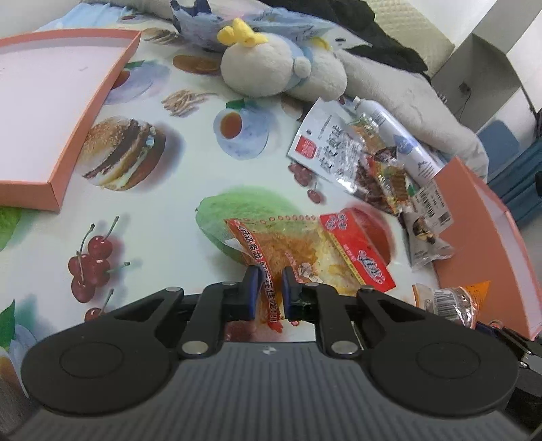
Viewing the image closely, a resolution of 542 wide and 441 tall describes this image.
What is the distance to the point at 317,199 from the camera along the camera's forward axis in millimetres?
283

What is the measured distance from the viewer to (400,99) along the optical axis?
1.748 ft

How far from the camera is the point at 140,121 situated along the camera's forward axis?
230 millimetres

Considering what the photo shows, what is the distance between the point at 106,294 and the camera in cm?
13.4

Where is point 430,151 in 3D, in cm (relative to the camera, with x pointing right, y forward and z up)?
(46.7, 61.9, 17.9)

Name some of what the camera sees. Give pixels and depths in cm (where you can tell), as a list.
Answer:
- clear snack packet (305,244)
- orange box lid (74,140): 15.0 cm

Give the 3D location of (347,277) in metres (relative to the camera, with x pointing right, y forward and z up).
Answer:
(0.069, 0.215, -0.058)

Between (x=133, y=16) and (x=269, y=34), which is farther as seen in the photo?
(x=133, y=16)

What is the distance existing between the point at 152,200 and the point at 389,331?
187 millimetres

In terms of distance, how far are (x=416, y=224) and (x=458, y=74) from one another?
7.228 ft

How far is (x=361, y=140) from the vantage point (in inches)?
13.72

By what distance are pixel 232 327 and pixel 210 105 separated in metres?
0.257

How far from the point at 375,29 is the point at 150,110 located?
864 millimetres

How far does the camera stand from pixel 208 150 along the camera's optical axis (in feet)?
0.817

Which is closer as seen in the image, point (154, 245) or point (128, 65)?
point (154, 245)

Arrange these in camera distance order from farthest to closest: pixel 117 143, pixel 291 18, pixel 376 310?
pixel 291 18
pixel 117 143
pixel 376 310

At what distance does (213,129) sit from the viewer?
0.889 ft

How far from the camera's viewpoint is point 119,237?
16.0cm
